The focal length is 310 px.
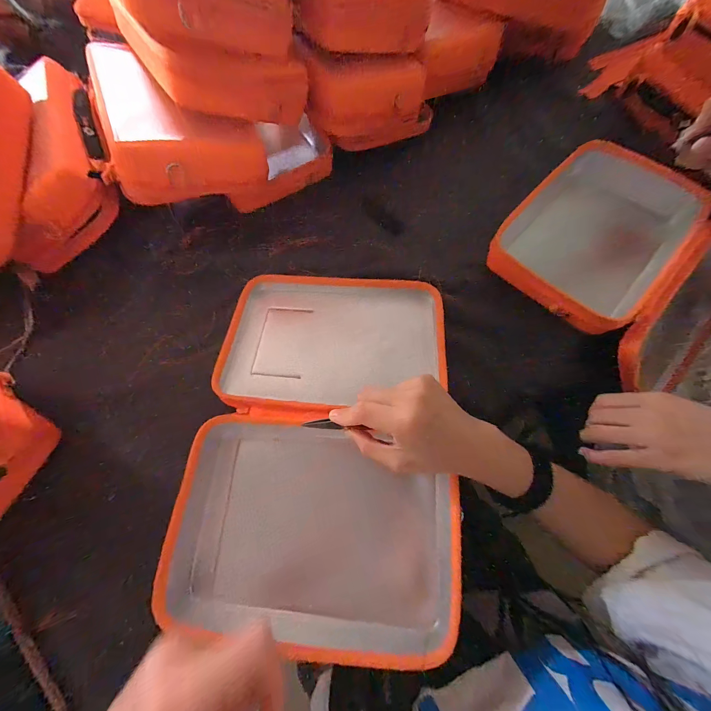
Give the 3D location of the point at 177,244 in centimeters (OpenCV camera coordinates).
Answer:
(-27.2, -16.9, 46.9)

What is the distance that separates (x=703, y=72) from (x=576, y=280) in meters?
0.279

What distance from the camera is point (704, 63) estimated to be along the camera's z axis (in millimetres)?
395

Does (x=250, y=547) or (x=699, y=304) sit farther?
(x=699, y=304)

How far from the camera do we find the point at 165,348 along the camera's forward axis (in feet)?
1.475

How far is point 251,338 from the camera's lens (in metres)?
0.385

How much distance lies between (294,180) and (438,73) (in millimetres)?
337

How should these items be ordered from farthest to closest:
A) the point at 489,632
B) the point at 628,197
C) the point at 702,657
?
the point at 628,197, the point at 489,632, the point at 702,657

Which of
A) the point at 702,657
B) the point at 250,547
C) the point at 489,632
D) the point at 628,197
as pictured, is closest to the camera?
the point at 702,657

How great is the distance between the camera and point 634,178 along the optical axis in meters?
0.439

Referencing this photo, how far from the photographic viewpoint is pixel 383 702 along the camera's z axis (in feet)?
0.940

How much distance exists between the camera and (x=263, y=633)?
16.2cm

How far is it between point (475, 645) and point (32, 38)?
1.278 metres

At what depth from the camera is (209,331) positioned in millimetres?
475

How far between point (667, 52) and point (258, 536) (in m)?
0.868

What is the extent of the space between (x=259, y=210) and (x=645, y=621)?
62.0 cm

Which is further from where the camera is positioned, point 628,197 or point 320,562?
point 628,197

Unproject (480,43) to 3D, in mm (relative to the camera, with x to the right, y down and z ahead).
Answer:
(210, -525, 516)

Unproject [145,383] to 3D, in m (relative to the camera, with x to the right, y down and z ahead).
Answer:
(-0.292, 0.039, 0.427)

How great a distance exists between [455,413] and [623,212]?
1.483 feet

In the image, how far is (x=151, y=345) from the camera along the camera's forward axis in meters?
0.442

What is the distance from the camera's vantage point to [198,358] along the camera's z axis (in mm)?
465

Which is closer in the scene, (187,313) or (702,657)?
(702,657)
